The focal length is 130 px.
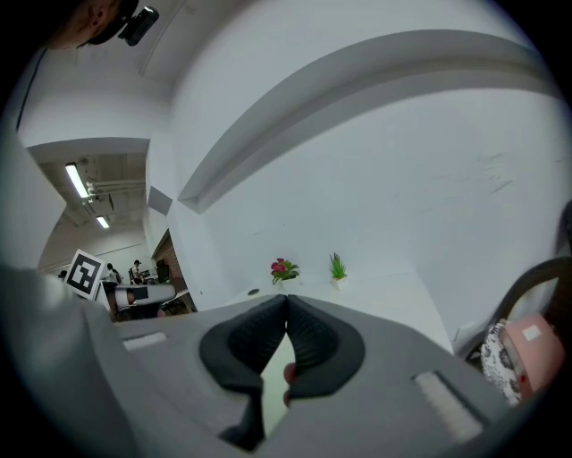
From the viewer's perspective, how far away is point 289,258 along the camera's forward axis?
0.618 meters

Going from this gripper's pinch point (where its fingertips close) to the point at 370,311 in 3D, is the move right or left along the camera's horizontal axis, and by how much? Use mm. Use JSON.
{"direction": "right", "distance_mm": 242}

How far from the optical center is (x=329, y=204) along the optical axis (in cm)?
48.6

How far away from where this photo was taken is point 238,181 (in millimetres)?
718

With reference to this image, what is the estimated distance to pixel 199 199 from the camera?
99.5cm

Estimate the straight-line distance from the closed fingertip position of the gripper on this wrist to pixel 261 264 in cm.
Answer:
64.6

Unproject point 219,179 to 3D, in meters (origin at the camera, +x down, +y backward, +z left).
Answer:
(-0.320, -0.810, 0.444)

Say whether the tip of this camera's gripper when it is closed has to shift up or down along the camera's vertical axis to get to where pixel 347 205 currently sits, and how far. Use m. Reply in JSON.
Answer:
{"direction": "up", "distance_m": 0.133}

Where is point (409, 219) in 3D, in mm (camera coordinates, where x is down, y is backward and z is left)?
(-27, -350, -402)

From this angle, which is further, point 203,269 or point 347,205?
point 203,269

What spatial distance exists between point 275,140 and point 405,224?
2.037 ft

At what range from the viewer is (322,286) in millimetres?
528

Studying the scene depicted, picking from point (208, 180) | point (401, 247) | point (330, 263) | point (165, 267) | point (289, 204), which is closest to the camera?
point (401, 247)

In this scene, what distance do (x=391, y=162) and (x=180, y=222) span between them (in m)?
1.302

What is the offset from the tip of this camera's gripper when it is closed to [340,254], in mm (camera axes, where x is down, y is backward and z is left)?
(49, -384, -215)

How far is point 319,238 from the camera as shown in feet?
1.727

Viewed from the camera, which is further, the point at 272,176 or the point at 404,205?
the point at 272,176

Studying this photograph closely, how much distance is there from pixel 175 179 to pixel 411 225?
4.676ft

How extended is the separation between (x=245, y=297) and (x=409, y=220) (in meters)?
0.779

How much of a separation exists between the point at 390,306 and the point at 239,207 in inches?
31.03

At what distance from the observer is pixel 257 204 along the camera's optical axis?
668 millimetres

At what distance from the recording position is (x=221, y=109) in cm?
47.2

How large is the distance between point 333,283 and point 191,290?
122.4cm

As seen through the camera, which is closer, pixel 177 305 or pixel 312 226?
pixel 312 226

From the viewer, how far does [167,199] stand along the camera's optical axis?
86.7cm

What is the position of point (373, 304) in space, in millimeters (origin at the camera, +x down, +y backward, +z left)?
(227, -328, -255)

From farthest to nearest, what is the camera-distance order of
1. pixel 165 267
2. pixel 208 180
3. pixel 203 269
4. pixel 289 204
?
pixel 165 267 → pixel 203 269 → pixel 208 180 → pixel 289 204
